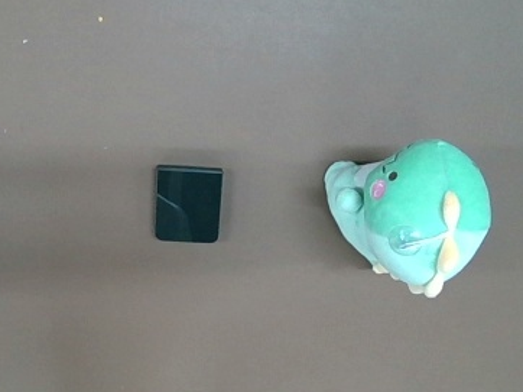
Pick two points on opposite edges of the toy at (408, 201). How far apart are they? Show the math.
Actual size ≈ 11.4 cm
Endpoints: (371, 164), (468, 261)
Size in the image = sqrt((468 - 371)^2 + (261 - 164)^2) = 137 px
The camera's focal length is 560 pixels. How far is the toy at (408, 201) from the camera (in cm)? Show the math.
Depth = focal length * actual size / size in the image = 560 * 11.4 / 137 = 46.6 cm
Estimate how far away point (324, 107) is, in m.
0.598
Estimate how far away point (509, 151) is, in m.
0.607
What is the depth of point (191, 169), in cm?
60.6
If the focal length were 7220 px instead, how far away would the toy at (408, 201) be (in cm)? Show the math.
Depth = focal length * actual size / size in the image = 7220 * 11.4 / 137 = 600.8 cm
